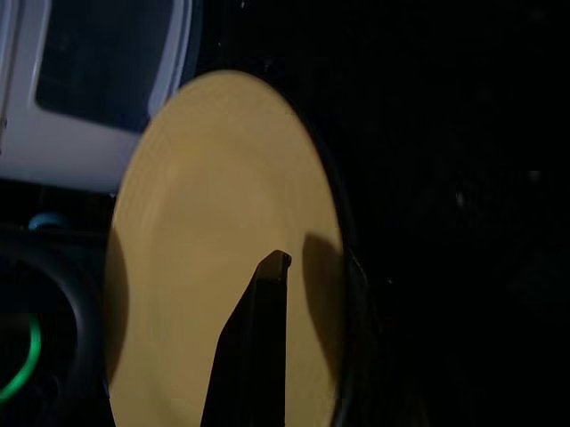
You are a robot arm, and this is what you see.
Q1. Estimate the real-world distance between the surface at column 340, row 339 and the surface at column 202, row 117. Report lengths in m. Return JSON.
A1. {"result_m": 0.133}

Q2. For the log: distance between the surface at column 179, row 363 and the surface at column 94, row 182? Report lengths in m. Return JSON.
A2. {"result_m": 0.172}

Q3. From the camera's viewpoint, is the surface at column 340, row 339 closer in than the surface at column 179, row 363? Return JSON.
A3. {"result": true}

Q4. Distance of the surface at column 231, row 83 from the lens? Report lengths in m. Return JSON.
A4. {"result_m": 0.163}

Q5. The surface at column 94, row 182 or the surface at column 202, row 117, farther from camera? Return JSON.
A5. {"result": "surface at column 94, row 182"}

